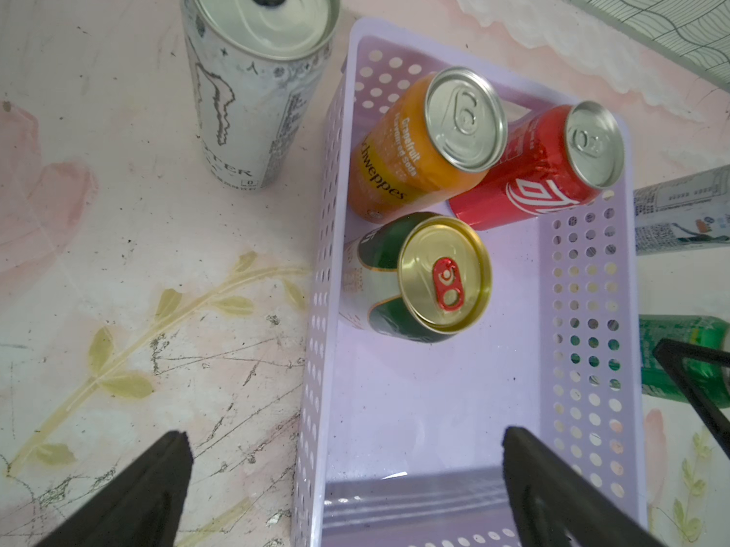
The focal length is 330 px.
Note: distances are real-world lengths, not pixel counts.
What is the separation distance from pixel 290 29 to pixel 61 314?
20.8 cm

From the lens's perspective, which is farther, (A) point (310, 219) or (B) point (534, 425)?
(B) point (534, 425)

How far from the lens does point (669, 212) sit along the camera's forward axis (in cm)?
27.6

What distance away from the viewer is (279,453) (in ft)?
0.78

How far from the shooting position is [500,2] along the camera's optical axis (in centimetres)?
36.1

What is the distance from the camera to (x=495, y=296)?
0.32m

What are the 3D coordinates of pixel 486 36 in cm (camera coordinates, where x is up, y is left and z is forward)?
(23.6, -12.8, 34.9)

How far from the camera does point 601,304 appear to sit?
0.957ft

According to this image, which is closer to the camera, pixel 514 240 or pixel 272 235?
pixel 272 235

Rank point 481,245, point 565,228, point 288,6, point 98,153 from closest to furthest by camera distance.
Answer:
point 288,6 < point 481,245 < point 98,153 < point 565,228

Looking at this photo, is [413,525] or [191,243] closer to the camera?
[191,243]

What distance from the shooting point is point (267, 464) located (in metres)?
0.23

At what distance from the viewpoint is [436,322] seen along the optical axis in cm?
16.2

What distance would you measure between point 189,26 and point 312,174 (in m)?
0.15

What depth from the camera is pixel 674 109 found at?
0.48 meters

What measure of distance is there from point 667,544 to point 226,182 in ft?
1.90

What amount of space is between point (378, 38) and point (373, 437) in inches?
10.46

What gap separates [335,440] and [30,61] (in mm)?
317

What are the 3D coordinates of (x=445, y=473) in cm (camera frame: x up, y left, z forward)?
(-15.9, -6.7, 28.7)

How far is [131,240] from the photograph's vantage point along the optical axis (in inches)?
8.21

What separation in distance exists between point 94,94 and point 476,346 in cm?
34.9

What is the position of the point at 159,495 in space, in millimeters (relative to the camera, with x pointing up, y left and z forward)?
(-52, 51, 80)

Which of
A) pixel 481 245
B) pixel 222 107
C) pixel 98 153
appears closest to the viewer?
pixel 222 107
